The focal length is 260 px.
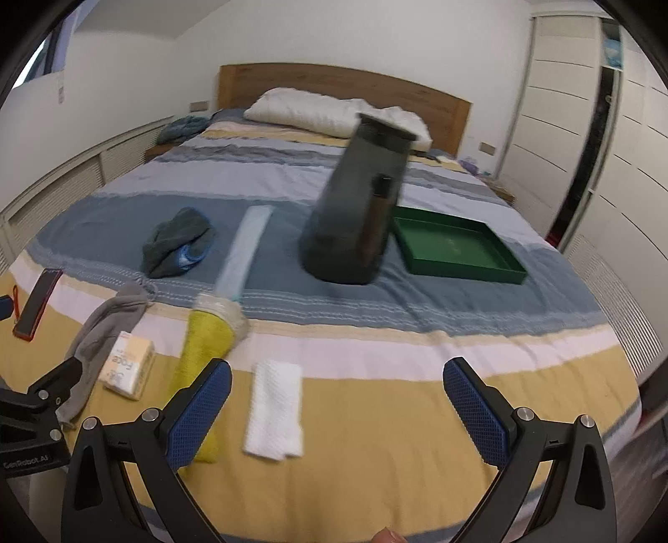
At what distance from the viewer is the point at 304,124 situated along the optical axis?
1.288 m

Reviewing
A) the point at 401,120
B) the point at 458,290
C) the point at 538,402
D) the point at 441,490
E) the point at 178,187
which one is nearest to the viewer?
the point at 441,490

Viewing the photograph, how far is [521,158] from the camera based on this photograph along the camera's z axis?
5.157ft

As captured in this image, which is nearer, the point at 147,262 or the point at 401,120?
the point at 147,262

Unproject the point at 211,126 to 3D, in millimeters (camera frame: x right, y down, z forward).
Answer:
(-866, -1091, 1371)

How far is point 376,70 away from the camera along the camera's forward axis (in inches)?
53.40

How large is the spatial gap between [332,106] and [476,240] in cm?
123.0

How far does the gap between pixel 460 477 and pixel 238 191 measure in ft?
2.771

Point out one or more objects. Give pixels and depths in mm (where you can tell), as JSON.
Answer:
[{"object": "green tray", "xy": [455, 250], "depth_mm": 600}, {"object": "folded white cloth", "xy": [276, 407], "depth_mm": 243}, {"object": "dark jug", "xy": [355, 217]}]

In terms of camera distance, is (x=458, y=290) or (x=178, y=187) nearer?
(x=458, y=290)

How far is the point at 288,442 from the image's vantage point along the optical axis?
8.63 inches

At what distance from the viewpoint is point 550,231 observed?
1.465 m

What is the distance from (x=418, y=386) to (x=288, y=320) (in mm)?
198

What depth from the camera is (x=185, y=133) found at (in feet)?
4.548

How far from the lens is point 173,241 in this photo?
378 millimetres

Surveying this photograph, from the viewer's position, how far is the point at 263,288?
0.399 metres

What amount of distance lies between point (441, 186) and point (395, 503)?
45.96 inches

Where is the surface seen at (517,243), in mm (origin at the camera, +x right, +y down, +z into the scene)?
(648, -156, 774)
